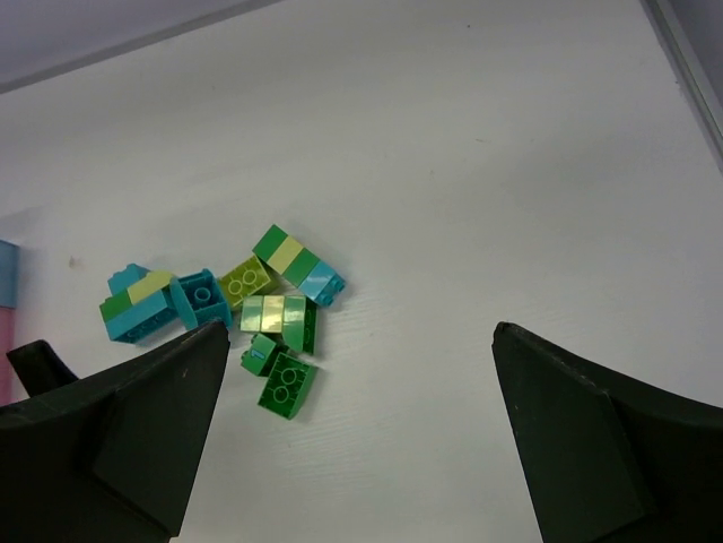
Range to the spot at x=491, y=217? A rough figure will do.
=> 0.39 metres or so.
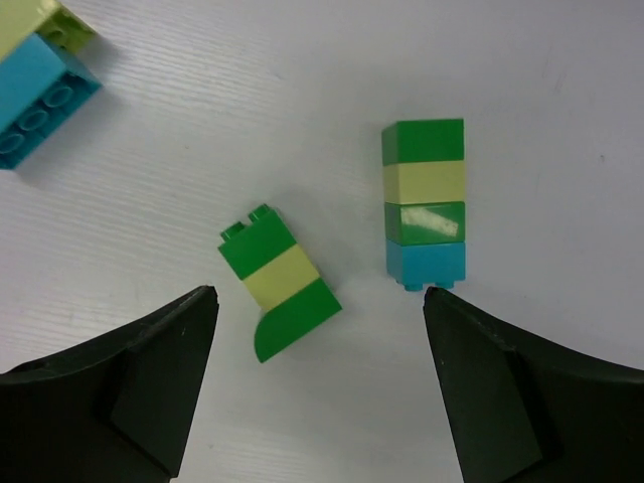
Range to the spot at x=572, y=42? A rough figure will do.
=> 0.21 metres or so.
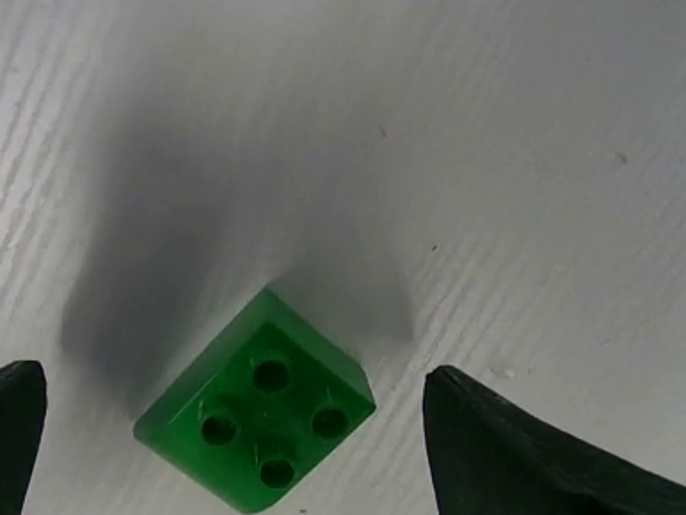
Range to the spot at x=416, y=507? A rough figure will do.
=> 0.18 metres or so.
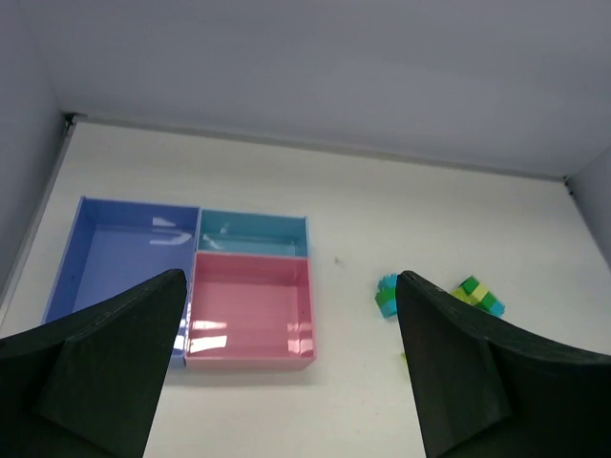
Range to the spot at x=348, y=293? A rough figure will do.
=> 0.62 metres or so.
